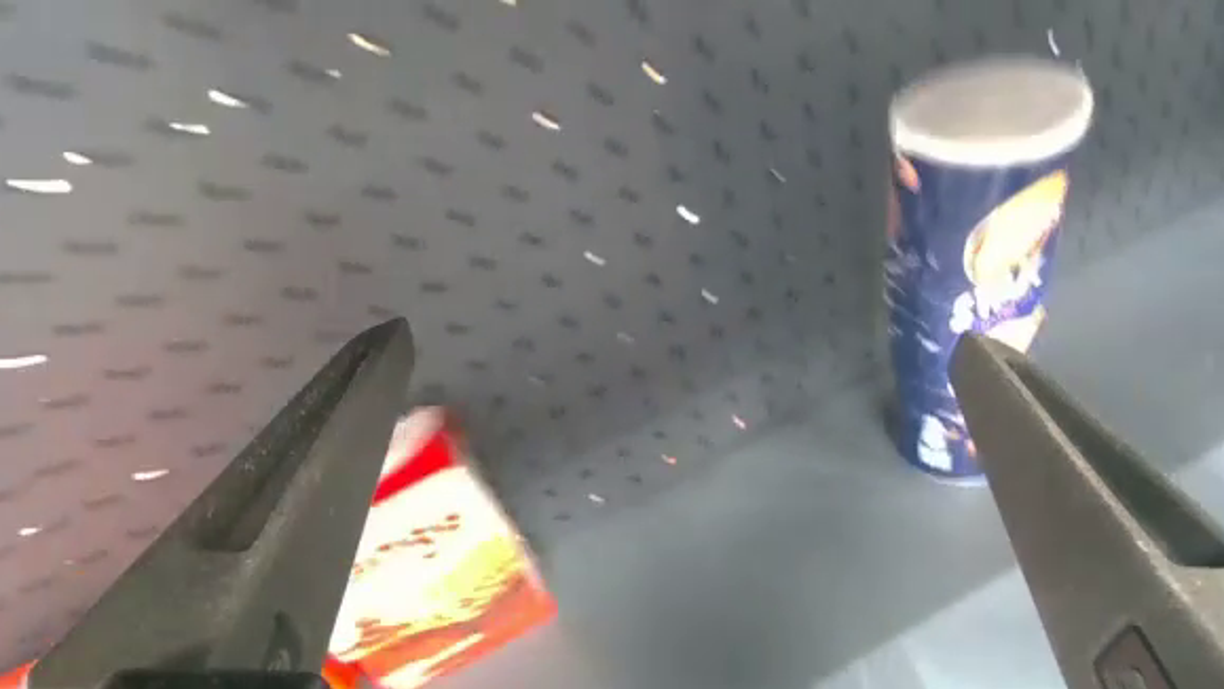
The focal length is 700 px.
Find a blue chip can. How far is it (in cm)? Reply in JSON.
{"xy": [990, 123], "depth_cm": 26.4}
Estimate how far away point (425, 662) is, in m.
0.36
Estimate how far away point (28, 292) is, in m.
0.24
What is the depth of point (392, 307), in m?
0.30
